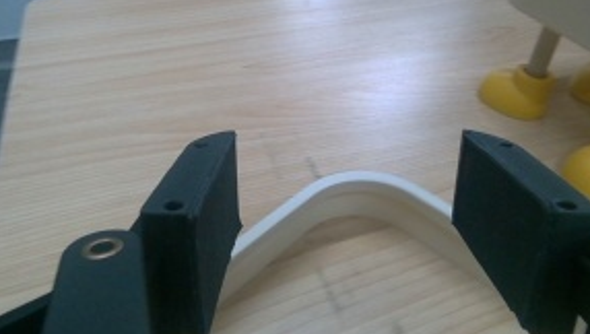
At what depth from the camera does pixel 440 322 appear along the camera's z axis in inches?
7.72

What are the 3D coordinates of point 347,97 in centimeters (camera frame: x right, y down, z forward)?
(3.7, -4.9, 31.3)

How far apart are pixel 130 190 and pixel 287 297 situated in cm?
10.6

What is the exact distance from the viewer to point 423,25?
401 mm

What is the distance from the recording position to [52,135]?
276mm

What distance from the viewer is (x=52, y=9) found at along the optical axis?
39.6 centimetres

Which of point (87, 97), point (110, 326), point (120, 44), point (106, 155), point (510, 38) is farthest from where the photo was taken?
point (510, 38)

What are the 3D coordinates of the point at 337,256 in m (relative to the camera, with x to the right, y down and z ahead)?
(0.020, 0.043, 0.218)

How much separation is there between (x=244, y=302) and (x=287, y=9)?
0.30 metres

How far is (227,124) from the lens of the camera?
0.29 meters

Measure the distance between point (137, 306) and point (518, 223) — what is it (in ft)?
0.21

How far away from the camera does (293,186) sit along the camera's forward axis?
25.1 cm

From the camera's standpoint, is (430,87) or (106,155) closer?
(106,155)

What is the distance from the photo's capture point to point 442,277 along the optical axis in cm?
21.2

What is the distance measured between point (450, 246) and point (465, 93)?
0.502ft

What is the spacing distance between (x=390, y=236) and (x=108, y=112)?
7.70 inches

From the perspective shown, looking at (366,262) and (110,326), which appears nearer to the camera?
(110,326)

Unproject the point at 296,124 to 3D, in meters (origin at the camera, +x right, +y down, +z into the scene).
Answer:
(0.001, -0.028, 0.290)

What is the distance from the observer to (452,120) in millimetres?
299

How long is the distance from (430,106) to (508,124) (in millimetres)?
53

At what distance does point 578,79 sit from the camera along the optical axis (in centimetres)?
32.1

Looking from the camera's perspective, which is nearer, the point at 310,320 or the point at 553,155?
the point at 310,320

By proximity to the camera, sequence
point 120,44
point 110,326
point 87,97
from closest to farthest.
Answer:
point 110,326
point 87,97
point 120,44
